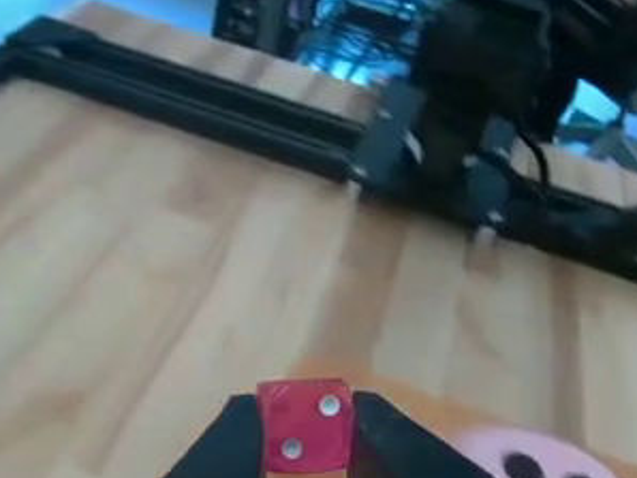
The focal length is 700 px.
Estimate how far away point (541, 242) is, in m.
0.539
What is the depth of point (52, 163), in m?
0.514
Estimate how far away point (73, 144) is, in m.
0.538
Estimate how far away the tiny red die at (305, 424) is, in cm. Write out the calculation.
Real span ≈ 1.4 cm
Edge pixels: (304, 381), (308, 473)
Apparent span = √((308 - 304)² + (473 - 381)²) = 92 px
Distance = focal length · real span / apparent span = 700 · 1.4 / 92 = 10.7 cm
